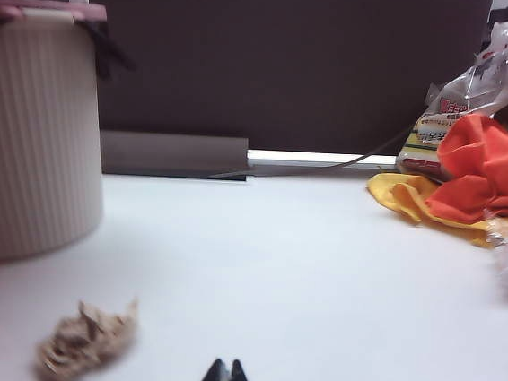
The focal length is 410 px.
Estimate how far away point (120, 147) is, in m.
0.789
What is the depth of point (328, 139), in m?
0.819
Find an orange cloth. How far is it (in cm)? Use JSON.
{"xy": [486, 173], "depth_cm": 58.0}
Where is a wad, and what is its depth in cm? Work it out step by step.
Pixel: (86, 340)
Edge pixels: (72, 315), (104, 366)
Size in the image = sqrt((104 - 72)**2 + (366 - 315)**2) = 60 px
Real size ~ 5.0 cm
Distance = focal length * real size / size in the image = 410 * 5.0 / 60 = 34.2 cm
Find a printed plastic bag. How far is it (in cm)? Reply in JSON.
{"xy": [473, 93], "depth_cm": 67.1}
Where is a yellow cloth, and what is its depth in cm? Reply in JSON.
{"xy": [409, 195], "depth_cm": 60.7}
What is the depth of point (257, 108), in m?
0.792
